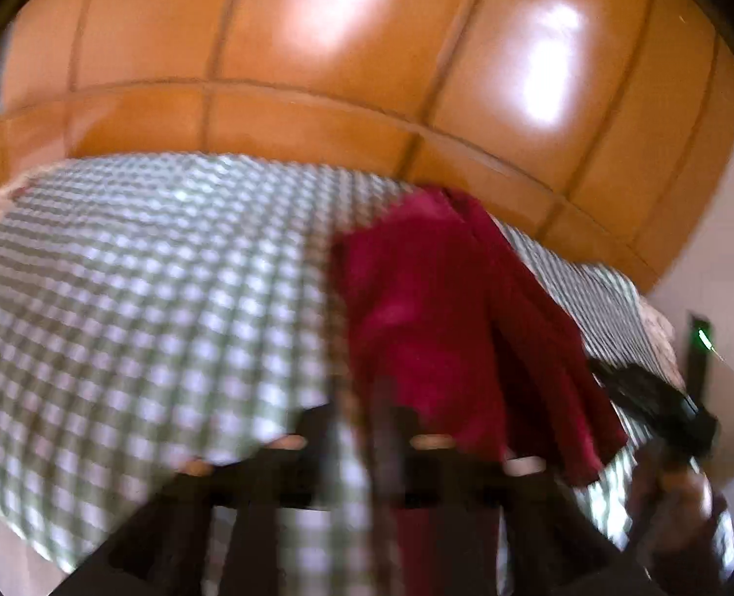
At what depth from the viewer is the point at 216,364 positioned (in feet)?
0.636

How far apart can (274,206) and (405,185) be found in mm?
266

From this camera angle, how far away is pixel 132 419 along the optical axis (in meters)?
0.140

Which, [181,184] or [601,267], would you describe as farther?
[601,267]

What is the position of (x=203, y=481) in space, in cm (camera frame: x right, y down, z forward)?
(-4.1, 4.5, 5.8)

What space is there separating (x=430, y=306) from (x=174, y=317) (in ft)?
0.708

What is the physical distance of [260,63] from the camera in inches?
14.74

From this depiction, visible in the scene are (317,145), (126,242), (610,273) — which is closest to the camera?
(126,242)

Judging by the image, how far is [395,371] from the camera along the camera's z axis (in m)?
0.208

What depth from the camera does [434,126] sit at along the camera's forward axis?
48.2cm

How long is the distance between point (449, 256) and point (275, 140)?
1.255ft

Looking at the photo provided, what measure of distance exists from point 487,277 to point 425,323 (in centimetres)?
10.5

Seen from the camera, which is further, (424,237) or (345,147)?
(345,147)

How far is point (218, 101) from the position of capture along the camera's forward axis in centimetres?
40.6

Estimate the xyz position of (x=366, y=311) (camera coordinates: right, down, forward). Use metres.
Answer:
(0.000, 0.011, 0.253)

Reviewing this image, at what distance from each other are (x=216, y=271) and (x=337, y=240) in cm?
14.9

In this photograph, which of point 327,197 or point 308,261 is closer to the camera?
point 308,261

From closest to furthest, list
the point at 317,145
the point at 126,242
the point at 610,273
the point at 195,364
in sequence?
the point at 195,364, the point at 126,242, the point at 317,145, the point at 610,273

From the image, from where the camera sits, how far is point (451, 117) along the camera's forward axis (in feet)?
1.540

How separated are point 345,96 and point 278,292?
1.256 feet

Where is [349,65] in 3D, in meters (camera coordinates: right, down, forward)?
(-0.026, -0.390, 0.397)

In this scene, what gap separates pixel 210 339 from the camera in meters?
0.207

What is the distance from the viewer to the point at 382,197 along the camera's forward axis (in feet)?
1.526
